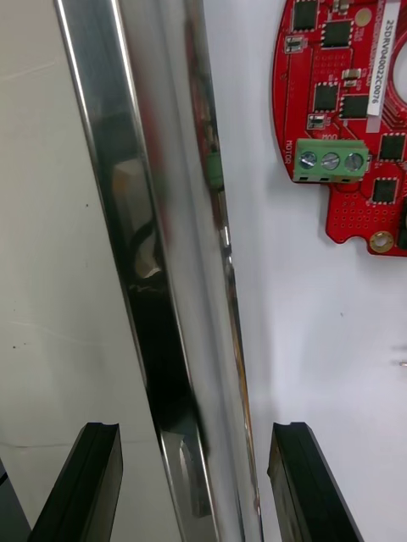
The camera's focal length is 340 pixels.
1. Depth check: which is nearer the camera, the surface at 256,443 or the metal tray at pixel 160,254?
The metal tray at pixel 160,254.
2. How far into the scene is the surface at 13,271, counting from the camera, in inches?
4.4 inches.
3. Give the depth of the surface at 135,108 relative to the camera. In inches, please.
2.4 inches.
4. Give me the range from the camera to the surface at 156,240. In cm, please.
6.9 centimeters.
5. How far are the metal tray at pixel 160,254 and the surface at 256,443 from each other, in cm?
9.1 centimeters.
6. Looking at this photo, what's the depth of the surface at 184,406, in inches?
3.2 inches.
